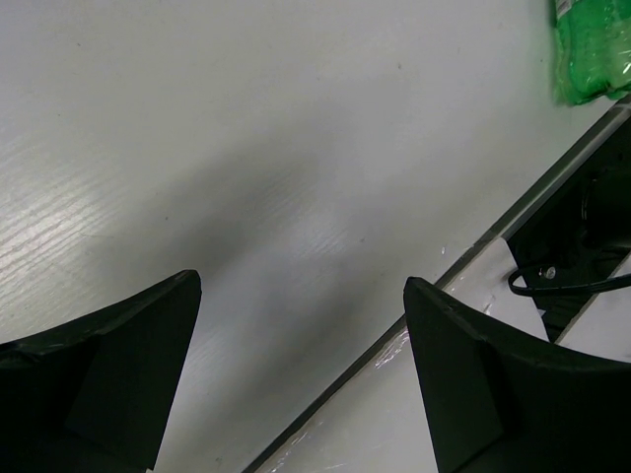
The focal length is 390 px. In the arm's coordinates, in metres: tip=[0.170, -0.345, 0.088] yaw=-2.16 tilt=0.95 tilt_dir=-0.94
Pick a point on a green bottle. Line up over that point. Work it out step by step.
Green bottle: at (593, 27)
Spot straight below the gripper: (247, 267)
Offset right in the image ≈ 0.242 m
Offset up in the image ≈ 0.170 m
Image right, in the arm's axes = (cos(yaw), sin(yaw)) = (cos(-2.16), sin(-2.16)) = (-0.556, -0.831)
Image up, in the arm's axes = (-sin(yaw), cos(yaw)) = (0.831, -0.556)
Move = offset right × image right + offset up × image up = 0.242 × (-0.556, -0.831) + 0.170 × (0.831, -0.556) = (0.007, -0.296) m
Target = tip + move = (0.170, -0.345) + (0.007, -0.296) = (0.177, -0.641) m
Distance to move = √(0.007² + (-0.296)²) = 0.296 m
Already lined up (within 0.02 m)? 0.296 ≥ 0.02, so no
